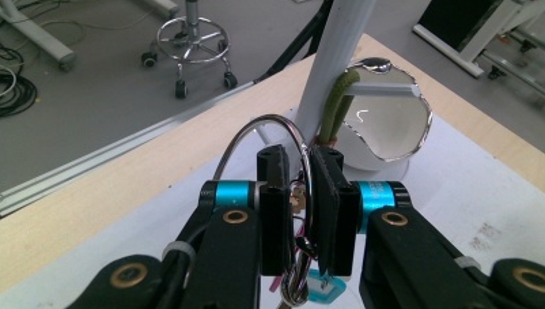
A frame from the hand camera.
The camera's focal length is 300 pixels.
Question: Estimate depth: the small side peg at (381, 89). Answer in a sentence.
Answer: The small side peg at (381, 89) appears at a camera distance of 16 centimeters.

Question: I'd like the distance from the camera to point (430, 196). Answer in a sentence.
Answer: The distance from the camera to point (430, 196) is 39 centimeters.

Question: Find the depth of point (122, 203). Answer in a sentence.
Answer: In this image, the depth of point (122, 203) is roughly 33 centimeters.

Question: What's the camera's distance to point (499, 196)? Answer in a sentence.
Answer: The camera is separated from point (499, 196) by 41 centimeters.

Question: Say whether point (188, 31) is located less than 200 centimeters from the camera that shot this. Answer yes or no.
Answer: Yes.

Question: What's the camera depth reading for point (53, 79)? Answer in a sentence.
Answer: From where the picture was taken, point (53, 79) is about 118 centimeters away.

